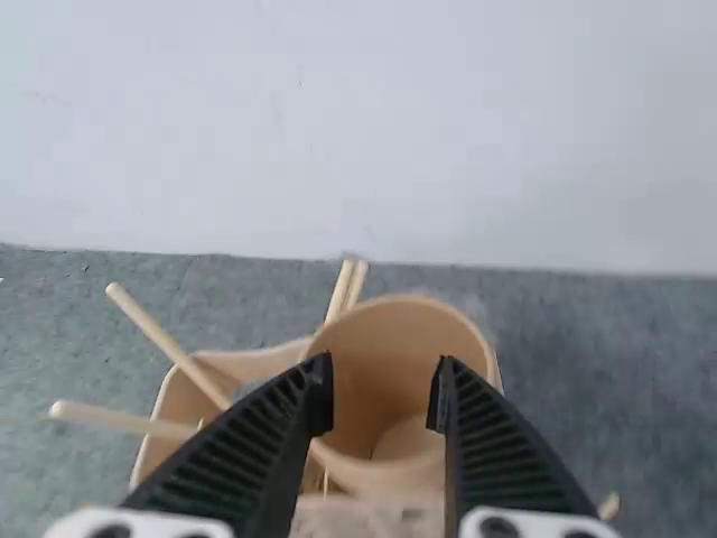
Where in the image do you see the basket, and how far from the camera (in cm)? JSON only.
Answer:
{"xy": [179, 392], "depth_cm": 23.7}

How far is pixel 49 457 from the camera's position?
395 mm

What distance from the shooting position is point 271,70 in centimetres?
35.1

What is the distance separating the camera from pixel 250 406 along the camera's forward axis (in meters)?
0.102

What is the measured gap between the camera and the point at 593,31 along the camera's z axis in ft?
0.945

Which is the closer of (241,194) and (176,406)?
(176,406)

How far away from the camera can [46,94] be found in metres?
0.409

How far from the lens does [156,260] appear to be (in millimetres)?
524

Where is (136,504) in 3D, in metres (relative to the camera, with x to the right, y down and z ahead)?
(-0.036, 0.036, 0.078)

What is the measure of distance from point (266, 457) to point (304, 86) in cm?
31.3

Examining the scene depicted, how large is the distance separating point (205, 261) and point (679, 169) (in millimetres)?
417

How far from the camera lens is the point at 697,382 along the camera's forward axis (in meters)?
0.365

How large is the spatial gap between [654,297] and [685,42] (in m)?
0.213

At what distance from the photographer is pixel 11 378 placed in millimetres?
454

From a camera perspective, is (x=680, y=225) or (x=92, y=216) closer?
(x=680, y=225)

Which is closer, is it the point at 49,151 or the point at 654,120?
the point at 654,120

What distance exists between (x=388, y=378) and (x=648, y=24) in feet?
0.779

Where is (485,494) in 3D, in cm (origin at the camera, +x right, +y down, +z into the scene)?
(1.9, 3.6, 8.2)

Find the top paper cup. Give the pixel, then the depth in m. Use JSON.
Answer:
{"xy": [387, 336], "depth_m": 0.227}
